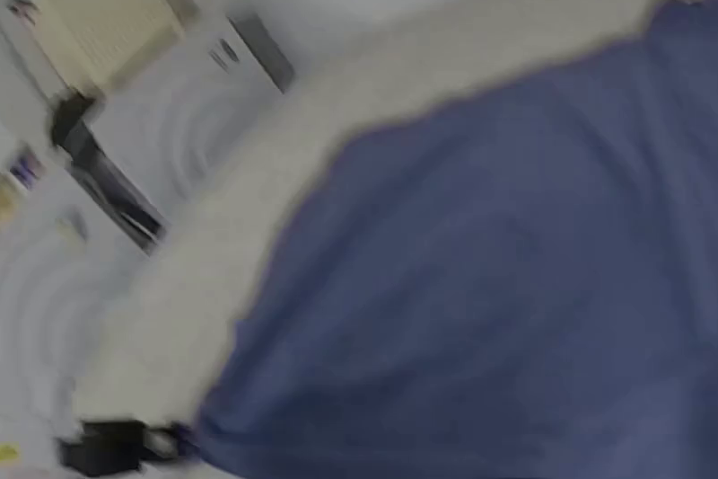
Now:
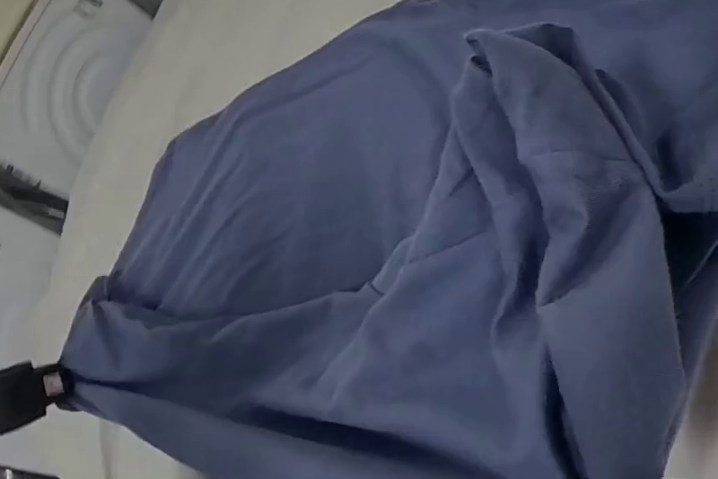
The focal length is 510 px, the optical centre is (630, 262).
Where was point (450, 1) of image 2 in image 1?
[643, 91]
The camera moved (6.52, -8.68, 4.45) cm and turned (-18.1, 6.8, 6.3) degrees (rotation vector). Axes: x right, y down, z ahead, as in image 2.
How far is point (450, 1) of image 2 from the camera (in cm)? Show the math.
Match in image 1: (643, 91)
Lens distortion: too large to triangulate
Depth ≈ 30.6 cm
